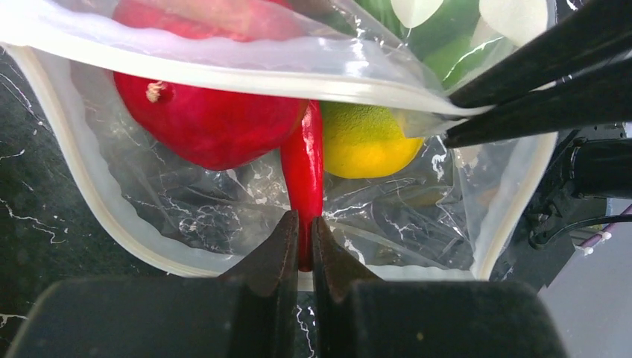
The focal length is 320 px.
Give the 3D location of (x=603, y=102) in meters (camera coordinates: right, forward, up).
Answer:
(0.047, 0.052, 0.013)

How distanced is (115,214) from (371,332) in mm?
194

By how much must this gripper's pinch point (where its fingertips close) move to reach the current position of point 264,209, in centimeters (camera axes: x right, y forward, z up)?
(-2.9, 7.3, -0.1)

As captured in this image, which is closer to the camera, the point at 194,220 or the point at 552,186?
the point at 194,220

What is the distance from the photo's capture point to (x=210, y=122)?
10.6 cm

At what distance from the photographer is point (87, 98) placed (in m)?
0.177

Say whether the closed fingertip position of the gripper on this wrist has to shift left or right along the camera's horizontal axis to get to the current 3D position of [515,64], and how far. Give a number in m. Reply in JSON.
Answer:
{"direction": "right", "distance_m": 0.042}

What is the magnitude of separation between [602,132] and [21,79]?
0.525 meters

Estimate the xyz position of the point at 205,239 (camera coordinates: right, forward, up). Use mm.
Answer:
(-68, 208, -37)

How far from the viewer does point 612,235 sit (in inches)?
16.02

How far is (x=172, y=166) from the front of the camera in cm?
19.8

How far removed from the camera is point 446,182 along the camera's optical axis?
0.289 meters

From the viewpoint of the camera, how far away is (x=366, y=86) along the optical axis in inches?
3.31

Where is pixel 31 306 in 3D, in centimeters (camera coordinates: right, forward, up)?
(-15.1, 17.3, -6.7)

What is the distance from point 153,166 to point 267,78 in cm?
13.8

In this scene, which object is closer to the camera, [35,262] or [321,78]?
[321,78]

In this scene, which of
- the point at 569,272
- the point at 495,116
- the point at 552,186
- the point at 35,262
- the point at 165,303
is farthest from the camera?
the point at 569,272

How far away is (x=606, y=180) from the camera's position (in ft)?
1.053

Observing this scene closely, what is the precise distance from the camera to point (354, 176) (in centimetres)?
19.0

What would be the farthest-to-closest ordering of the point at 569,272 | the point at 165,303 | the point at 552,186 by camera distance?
the point at 569,272, the point at 552,186, the point at 165,303

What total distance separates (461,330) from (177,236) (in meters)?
0.197

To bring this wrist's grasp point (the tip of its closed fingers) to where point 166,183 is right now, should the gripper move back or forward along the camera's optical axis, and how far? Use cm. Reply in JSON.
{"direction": "forward", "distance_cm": 4.7}

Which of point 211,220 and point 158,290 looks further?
point 211,220

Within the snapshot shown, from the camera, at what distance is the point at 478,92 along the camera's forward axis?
0.072 metres

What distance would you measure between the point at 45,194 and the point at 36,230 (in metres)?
0.020

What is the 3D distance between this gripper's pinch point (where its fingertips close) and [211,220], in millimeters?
86

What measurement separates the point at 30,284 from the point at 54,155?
7.1cm
